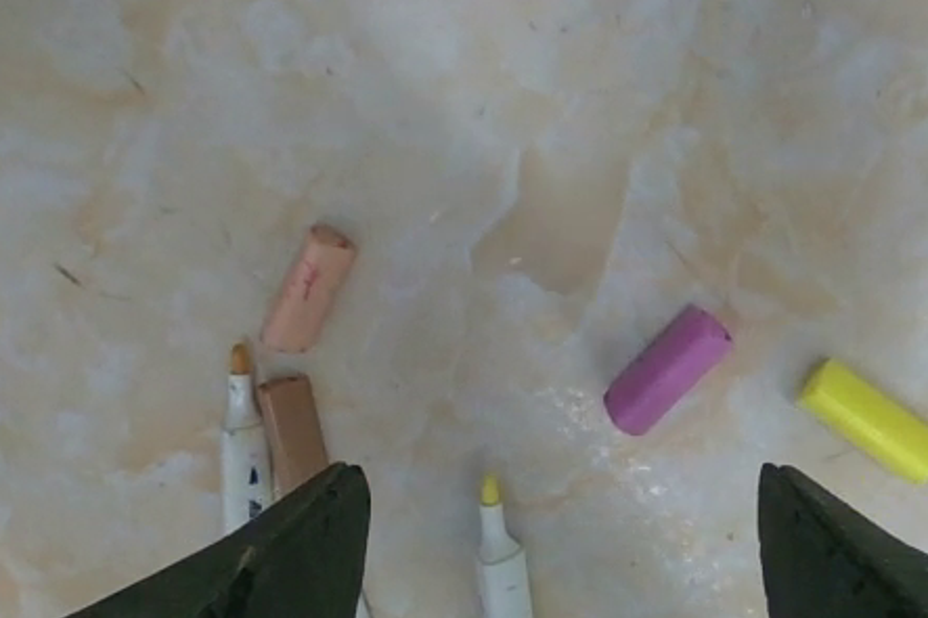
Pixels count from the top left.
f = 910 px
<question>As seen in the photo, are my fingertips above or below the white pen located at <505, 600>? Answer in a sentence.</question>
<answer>The fingertips appear above the white pen located at <505, 600> in the photo.</answer>
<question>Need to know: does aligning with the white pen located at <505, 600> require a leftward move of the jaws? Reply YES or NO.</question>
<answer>YES.</answer>
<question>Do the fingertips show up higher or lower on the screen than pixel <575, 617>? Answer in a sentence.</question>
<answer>The fingertips are higher in the image.</answer>
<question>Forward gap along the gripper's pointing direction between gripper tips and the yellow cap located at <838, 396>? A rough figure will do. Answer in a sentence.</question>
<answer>Only counting the approach direction, the yellow cap located at <838, 396> is forward of the fingertip plane by 36 millimeters.</answer>
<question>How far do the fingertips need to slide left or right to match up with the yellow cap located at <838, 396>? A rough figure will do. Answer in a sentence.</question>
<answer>Taken left-right from the claw, the yellow cap located at <838, 396> is located 57 millimeters to the right.</answer>
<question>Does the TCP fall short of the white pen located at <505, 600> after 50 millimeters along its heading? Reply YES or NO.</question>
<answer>NO.</answer>
